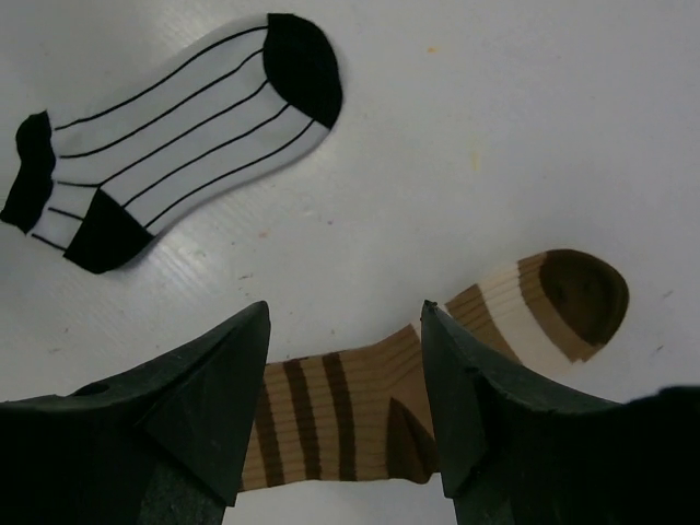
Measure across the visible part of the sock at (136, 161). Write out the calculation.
Real size ≈ 21.2 cm
Opposite edges: (6, 222), (337, 69)
Apparent size = sqrt((337 - 6)^2 + (222 - 69)^2) = 365 px
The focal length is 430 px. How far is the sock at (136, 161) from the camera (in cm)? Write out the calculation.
Depth = focal length * real size / apparent size = 430 * 21.2 / 365 = 25.0 cm
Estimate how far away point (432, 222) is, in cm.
26.4
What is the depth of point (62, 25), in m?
0.248
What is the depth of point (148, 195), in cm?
25.5
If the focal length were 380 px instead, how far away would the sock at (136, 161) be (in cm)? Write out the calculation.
Depth = focal length * real size / apparent size = 380 * 21.2 / 365 = 22.1 cm
